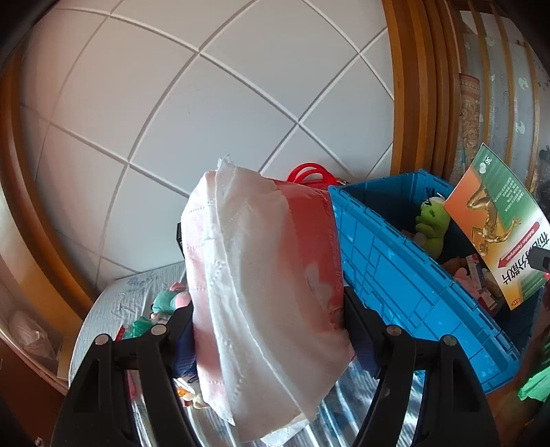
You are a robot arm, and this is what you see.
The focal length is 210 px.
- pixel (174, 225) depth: 72.0 cm
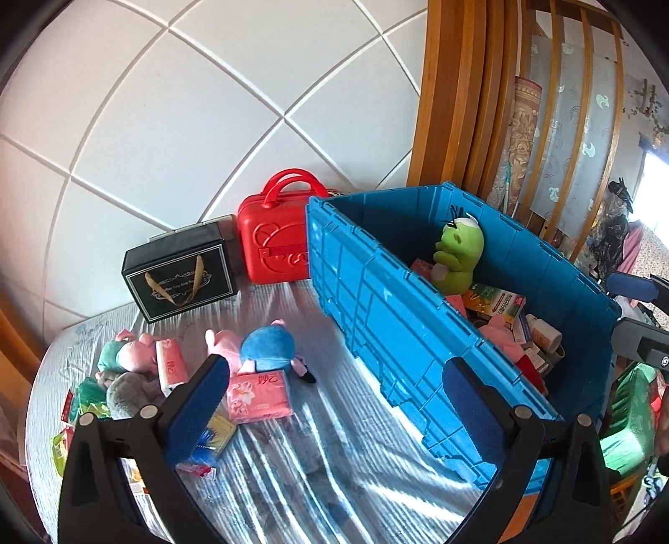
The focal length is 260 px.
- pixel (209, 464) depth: 33.6 cm
